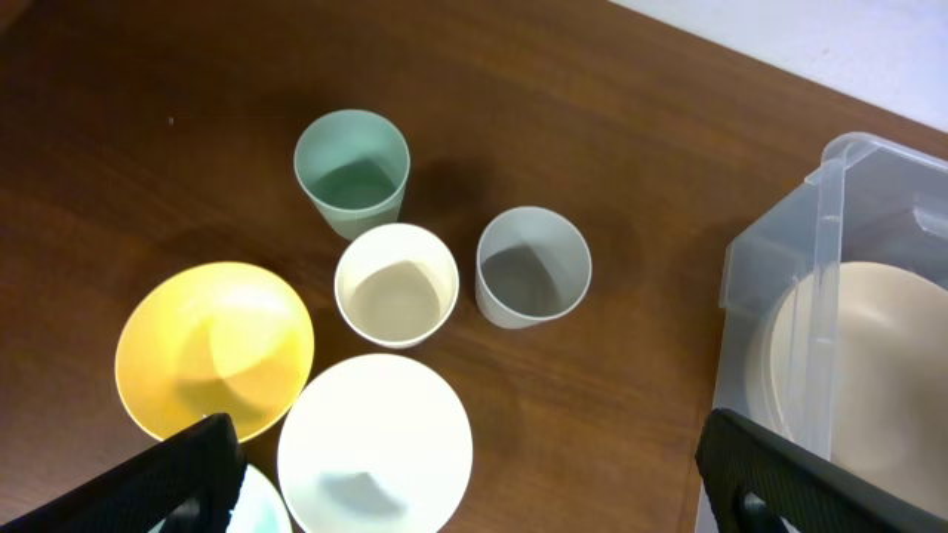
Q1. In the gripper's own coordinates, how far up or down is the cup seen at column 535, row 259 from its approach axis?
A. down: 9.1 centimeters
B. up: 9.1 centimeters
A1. A. down: 9.1 centimeters

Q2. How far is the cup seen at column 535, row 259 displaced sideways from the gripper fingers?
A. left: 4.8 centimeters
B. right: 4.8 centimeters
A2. B. right: 4.8 centimeters

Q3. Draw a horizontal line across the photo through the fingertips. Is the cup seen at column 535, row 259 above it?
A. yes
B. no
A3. A. yes

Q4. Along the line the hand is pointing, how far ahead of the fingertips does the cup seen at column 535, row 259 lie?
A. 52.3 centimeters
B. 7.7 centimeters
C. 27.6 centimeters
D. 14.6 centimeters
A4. C. 27.6 centimeters

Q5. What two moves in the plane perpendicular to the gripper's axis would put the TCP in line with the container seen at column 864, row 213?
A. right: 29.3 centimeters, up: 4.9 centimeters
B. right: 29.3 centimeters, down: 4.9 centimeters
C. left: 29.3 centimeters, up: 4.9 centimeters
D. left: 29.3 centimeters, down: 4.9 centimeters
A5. B. right: 29.3 centimeters, down: 4.9 centimeters

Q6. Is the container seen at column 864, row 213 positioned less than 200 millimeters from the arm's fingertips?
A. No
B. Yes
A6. A. No

